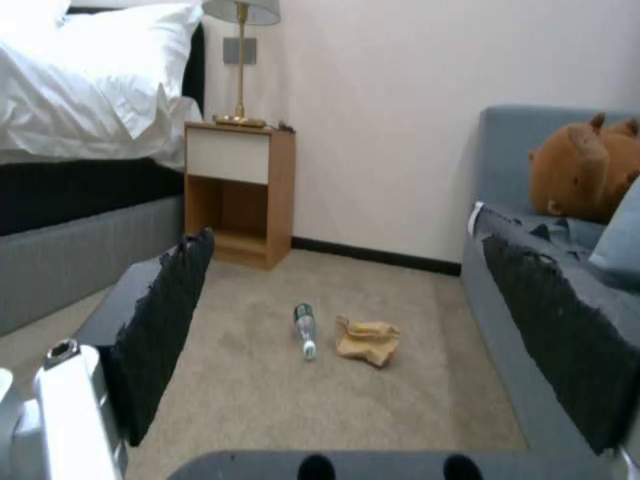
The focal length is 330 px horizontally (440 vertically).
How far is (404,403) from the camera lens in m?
0.739

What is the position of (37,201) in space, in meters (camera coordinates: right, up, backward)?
(-0.777, 0.082, -0.882)

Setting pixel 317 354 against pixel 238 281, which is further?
pixel 238 281

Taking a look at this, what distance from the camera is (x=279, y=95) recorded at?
159.2 centimetres

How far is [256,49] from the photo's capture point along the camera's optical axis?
1590mm

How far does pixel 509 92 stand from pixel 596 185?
586 millimetres

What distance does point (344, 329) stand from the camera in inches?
35.23

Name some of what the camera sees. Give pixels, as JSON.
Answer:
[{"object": "small clear bottle", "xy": [305, 329]}]

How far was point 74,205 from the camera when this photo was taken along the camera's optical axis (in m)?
0.989

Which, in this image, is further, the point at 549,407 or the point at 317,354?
the point at 317,354

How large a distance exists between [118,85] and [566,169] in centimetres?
138.0

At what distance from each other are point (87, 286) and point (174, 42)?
36.36 inches

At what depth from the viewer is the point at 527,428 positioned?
64.3cm

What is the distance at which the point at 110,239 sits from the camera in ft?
3.582

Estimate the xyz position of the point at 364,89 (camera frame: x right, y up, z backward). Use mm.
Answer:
(204, 525, -1490)

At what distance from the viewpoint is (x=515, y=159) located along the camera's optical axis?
1258 millimetres

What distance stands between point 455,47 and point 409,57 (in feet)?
0.634

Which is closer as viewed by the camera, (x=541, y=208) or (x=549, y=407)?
(x=549, y=407)
